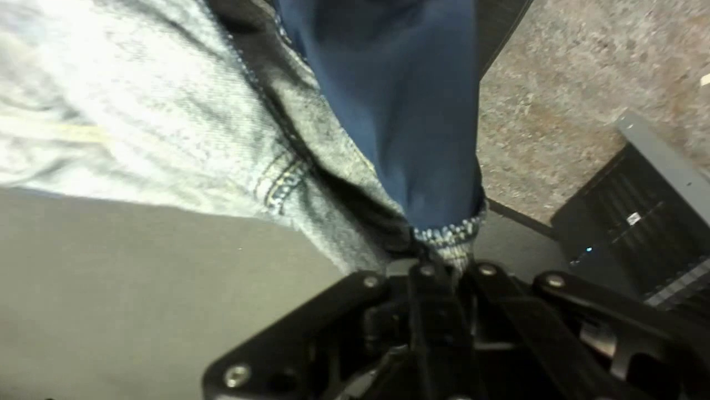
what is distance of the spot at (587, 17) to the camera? 100.1 cm
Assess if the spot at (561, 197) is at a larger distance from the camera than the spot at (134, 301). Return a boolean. false
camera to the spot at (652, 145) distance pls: 102.6 cm
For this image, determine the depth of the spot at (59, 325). 220.6 cm
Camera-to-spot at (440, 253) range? 14.4 cm
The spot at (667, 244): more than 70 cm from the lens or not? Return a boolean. true
